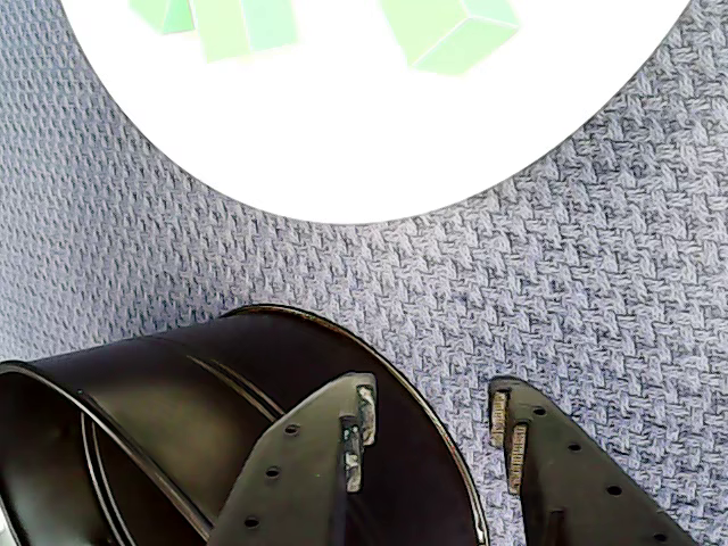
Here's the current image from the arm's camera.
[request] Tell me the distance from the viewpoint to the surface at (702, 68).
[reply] 14.1 cm.
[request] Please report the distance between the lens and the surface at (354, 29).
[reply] 18.1 cm.
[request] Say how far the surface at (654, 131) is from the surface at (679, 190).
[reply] 1.7 cm.
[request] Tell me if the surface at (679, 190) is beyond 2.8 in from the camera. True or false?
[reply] True.
